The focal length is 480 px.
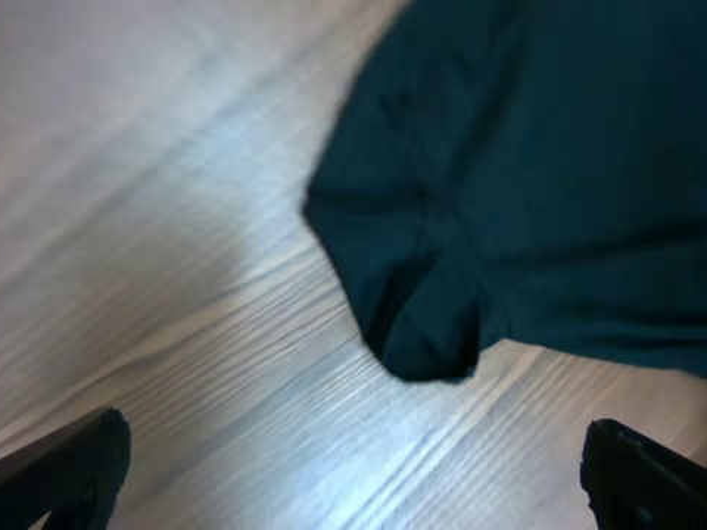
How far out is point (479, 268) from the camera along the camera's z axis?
33.5 cm

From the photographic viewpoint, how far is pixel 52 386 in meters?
0.27

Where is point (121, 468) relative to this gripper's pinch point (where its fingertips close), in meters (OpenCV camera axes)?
(-0.047, 0.007, 0.000)

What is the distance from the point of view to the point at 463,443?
0.34 metres

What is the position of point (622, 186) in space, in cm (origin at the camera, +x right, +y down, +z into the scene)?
(20.8, -6.1, 36.5)

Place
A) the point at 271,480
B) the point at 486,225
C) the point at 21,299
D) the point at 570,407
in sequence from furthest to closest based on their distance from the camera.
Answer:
the point at 570,407, the point at 486,225, the point at 271,480, the point at 21,299

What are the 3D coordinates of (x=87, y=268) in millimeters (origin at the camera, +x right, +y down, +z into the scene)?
(-147, 2, 265)

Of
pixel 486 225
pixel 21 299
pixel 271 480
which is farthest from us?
pixel 486 225

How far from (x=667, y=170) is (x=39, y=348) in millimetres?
456

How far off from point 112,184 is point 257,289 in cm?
9.9

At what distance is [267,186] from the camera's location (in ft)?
0.95

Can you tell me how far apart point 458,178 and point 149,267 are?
204 mm

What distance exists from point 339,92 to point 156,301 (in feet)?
0.55

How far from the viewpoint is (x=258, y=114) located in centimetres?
28.5

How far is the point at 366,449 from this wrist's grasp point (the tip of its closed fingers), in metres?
0.24

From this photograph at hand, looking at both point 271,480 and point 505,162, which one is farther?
point 505,162

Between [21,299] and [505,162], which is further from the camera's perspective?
[505,162]

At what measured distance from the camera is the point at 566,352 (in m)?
0.36

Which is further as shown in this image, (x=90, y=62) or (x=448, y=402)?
(x=448, y=402)

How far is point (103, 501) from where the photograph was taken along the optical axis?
0.09 metres

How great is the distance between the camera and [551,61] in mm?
339

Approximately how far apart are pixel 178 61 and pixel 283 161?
0.08 meters

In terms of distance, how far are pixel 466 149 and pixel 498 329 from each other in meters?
0.13

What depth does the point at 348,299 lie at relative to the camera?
0.31m

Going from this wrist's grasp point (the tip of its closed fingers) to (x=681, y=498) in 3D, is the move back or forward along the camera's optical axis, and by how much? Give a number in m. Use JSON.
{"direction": "back", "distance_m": 0.028}

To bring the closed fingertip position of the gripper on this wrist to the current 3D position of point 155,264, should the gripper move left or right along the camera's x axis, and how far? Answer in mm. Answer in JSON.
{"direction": "left", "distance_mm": 114}

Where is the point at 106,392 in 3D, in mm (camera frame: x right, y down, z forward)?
(-141, 73, 273)
